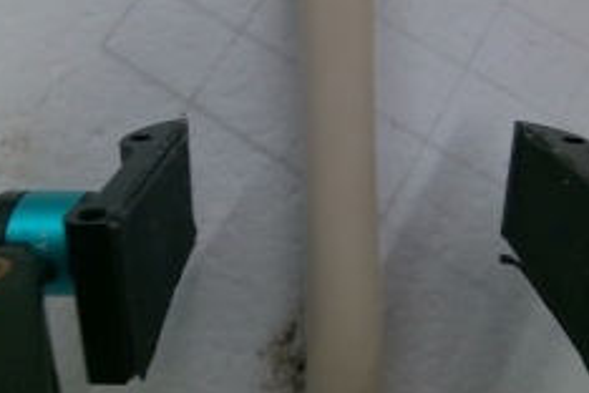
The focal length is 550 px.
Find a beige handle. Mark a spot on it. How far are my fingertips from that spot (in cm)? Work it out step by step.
Where the fingertips would meet: pixel (343, 169), depth ≈ 11.4 cm
Beige handle: pixel (346, 366), depth ≈ 8.6 cm
Ahead = object depth − fingertip depth = 8.6 − 11.4 = -2.8 cm
Right of the fingertips ≈ -0.2 cm
Down from the fingertips ≈ 2.9 cm
Total distance = √(ahead² + right² + down²) = √((-2.8)² + (-0.2)² + 2.9²) = 4.0 cm
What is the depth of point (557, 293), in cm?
8.0
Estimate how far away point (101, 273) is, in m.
0.064
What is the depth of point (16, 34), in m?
0.121
